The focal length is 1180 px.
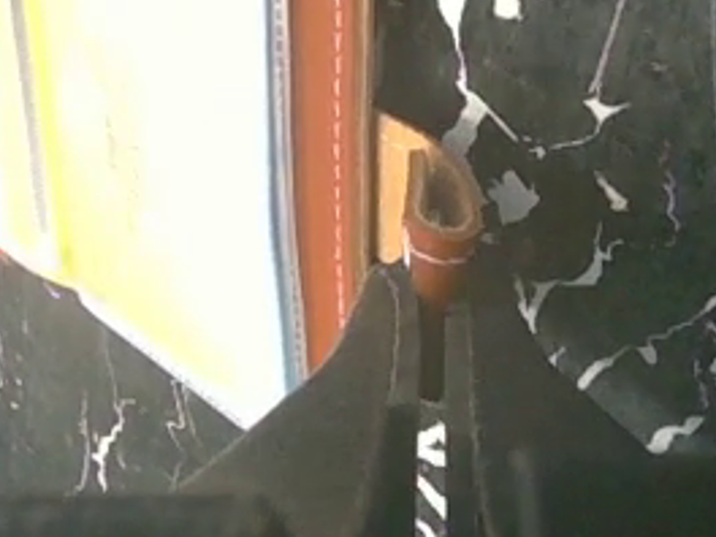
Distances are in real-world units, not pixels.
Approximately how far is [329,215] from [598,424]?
6.9 cm

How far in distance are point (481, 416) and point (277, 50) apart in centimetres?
6.7

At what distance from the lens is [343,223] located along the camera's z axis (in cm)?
15.2

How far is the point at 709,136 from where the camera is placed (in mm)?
127

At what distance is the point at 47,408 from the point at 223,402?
9.5cm

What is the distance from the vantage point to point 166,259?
18.5 centimetres

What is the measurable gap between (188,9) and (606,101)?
57 millimetres

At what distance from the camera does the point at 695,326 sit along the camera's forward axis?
0.455 feet

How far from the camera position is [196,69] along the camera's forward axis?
15.9 cm

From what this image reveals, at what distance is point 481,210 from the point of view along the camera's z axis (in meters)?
0.140

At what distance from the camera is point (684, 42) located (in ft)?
0.408

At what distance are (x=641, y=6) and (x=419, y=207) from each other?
0.034m

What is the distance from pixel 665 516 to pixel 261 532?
0.042ft

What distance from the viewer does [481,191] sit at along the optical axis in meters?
0.154

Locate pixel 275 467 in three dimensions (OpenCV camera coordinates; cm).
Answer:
(-0.5, 1.4, 8.4)

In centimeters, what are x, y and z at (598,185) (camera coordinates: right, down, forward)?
(2.9, -1.0, 14.0)

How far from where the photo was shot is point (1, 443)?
29.7 centimetres

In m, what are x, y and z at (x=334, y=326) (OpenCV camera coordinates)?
(-0.003, 0.007, 0.161)
